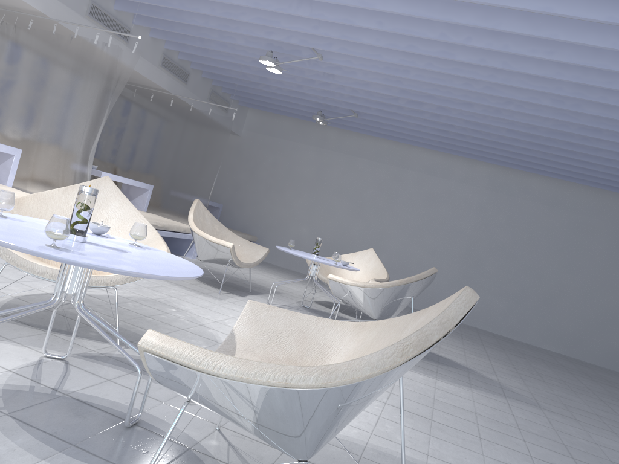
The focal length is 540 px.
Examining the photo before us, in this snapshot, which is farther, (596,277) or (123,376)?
(596,277)

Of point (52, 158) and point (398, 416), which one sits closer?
point (398, 416)

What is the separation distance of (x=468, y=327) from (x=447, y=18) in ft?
17.3

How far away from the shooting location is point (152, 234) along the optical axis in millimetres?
2907

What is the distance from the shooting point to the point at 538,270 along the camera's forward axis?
816 centimetres

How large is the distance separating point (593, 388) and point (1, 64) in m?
6.62

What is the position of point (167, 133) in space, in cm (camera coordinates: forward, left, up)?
(703, 186, 129)

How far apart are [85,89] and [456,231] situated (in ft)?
19.1

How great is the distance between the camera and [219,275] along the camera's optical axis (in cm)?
596

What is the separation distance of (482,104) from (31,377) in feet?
15.6

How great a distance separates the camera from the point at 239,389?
1164mm

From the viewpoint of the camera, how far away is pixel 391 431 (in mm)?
2451

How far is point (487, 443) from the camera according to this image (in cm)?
267

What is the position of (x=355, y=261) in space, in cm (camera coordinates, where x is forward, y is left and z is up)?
(623, -53, -34)

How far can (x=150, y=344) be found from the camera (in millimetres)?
1195

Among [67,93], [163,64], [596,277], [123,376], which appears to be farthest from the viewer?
[596,277]

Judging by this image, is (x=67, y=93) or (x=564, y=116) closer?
(x=67, y=93)

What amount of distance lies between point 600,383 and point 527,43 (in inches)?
161

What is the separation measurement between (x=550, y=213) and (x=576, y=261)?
0.81 metres

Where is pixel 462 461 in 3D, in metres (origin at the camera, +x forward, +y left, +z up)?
(2.32, -0.66, -0.99)

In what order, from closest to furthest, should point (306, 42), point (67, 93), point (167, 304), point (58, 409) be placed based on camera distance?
point (58, 409) → point (167, 304) → point (67, 93) → point (306, 42)

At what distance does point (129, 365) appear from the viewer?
2333mm

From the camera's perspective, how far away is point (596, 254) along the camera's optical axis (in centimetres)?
796
